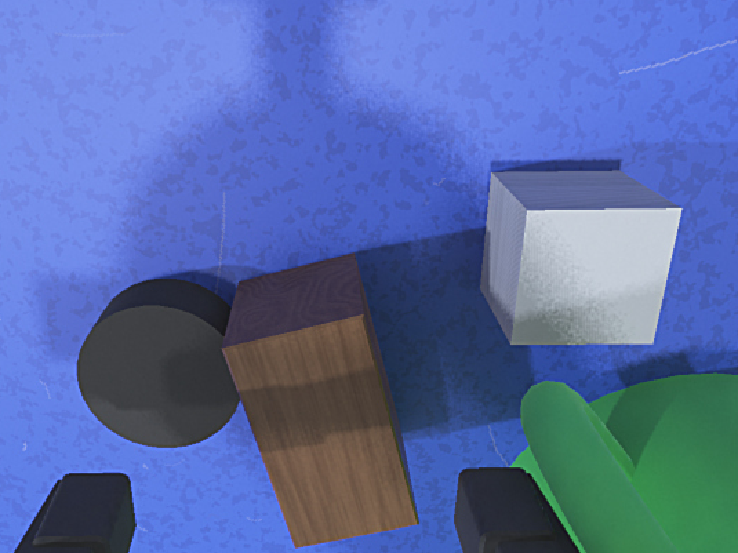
Vertically, in the gripper's view, how far is the cube located at (577, 257) from the jaws' center line? A rough figure will do.
Answer:
Up by 3 cm
Is the cap located at (159, 364) positioned to the left or right of the gripper in this frame?
Answer:
Left
Which side of the fingers is the cube located at (577, 257) on, and how far over? A rough figure will do.
Answer:
Right by 5 cm
How far should I advance the hand so its fingertips are level with the cap located at (159, 364)? A rough figure will do.
Answer:
3 cm
Find the gripper displacement, left-right and up-down in the camera view, that aligns it with the block located at (320, 401). A rough figure will do.
Answer:
Right by 0 cm and up by 1 cm
What's the forward offset of the cube located at (577, 257) from the fingertips along the tool axis? A rough figure will do.
Answer:
2 cm
